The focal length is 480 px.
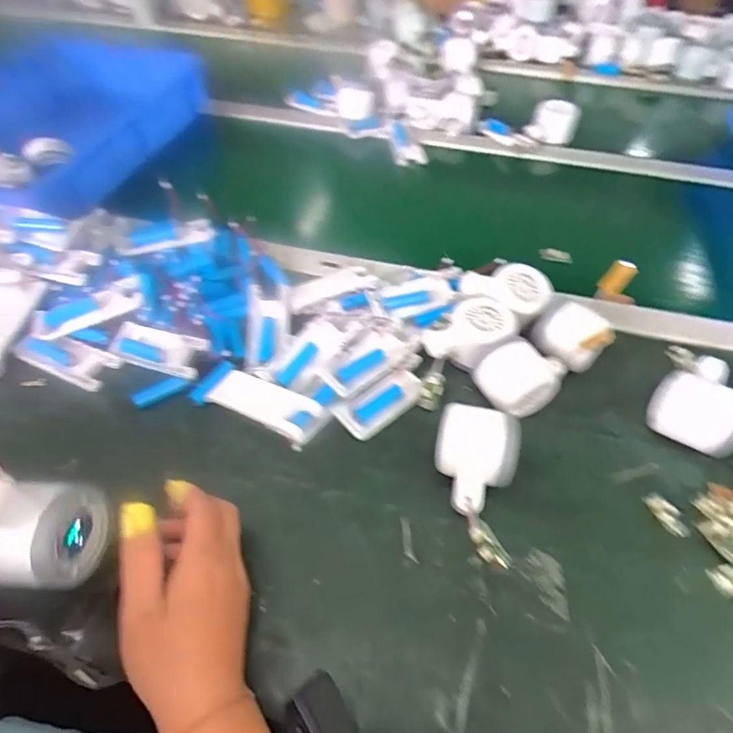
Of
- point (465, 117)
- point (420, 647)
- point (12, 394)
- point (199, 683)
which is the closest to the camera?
point (199, 683)

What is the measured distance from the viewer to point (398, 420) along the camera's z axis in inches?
17.08

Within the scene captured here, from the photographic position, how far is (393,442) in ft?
1.382

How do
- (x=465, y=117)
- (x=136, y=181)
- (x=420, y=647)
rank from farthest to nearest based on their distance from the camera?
(x=136, y=181), (x=465, y=117), (x=420, y=647)

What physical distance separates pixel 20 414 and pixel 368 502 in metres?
0.325

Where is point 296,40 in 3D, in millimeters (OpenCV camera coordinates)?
(-152, -710, 1036)

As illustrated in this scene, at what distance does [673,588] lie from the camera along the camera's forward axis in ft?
1.163

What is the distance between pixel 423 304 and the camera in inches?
19.74

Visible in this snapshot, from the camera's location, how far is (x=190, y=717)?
25.3 cm

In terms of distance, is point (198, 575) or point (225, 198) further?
point (225, 198)

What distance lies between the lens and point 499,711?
0.303 m

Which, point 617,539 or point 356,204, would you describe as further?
point 356,204

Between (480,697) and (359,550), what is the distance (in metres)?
0.122

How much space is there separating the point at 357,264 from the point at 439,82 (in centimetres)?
46.6

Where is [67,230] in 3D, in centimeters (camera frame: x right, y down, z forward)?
(-32.3, -14.7, 51.5)

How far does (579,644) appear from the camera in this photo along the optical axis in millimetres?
329

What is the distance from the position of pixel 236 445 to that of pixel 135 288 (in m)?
0.199

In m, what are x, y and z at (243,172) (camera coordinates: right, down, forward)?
(-0.233, -0.368, 0.903)

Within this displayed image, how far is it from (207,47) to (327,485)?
4.084 ft

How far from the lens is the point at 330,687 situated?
0.287 metres

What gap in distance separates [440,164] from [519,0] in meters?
0.492

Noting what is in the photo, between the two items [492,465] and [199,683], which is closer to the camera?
[199,683]

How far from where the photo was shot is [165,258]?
0.538 meters
